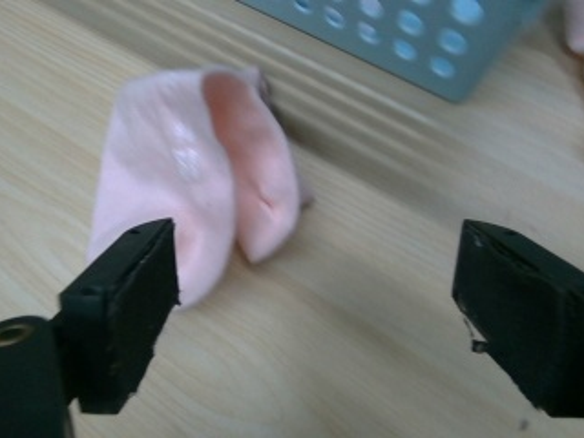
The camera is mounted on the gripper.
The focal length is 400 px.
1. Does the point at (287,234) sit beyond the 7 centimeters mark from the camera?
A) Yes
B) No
A
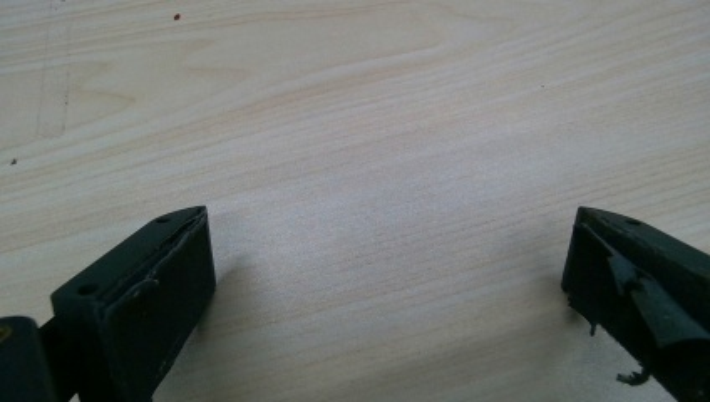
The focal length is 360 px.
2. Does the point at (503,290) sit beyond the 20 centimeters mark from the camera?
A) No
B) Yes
A
